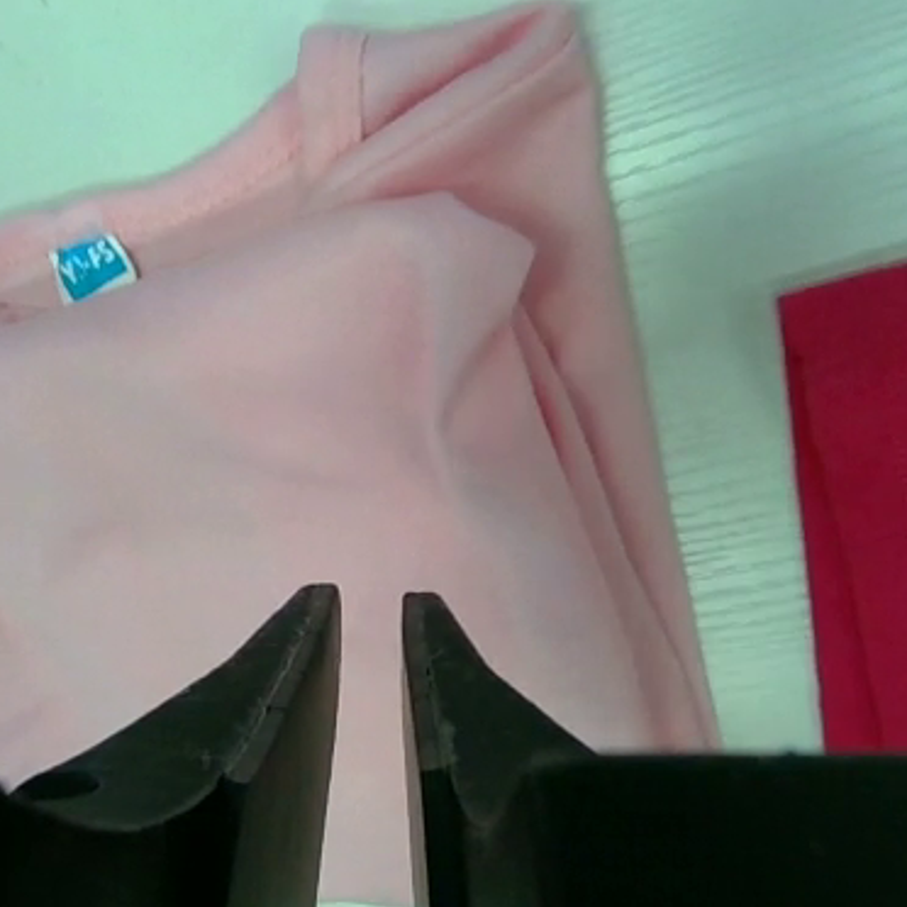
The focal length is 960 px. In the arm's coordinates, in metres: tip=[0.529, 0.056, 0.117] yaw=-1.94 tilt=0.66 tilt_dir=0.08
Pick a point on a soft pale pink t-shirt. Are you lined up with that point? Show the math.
Soft pale pink t-shirt: at (362, 379)
Spot straight below the gripper: (462, 507)
Gap right in the picture ≈ -0.025 m
Gap up in the picture ≈ 0.025 m
Picture right, in the arm's axes = (cos(yaw), sin(yaw)) = (cos(-1.94), sin(-1.94)) = (-0.361, -0.933)
Picture up, in the arm's axes = (-sin(yaw), cos(yaw)) = (0.933, -0.361)
Move = gap right × picture right + gap up × picture up = -0.025 × (-0.361, -0.933) + 0.025 × (0.933, -0.361) = (0.032, 0.014) m
Target = tip + move = (0.529, 0.056) + (0.032, 0.014) = (0.561, 0.070) m
Length of the move = √(0.032² + 0.014²) = 0.035 m
Lined up (within 0.02 m)? 0.035 ≥ 0.02, so no
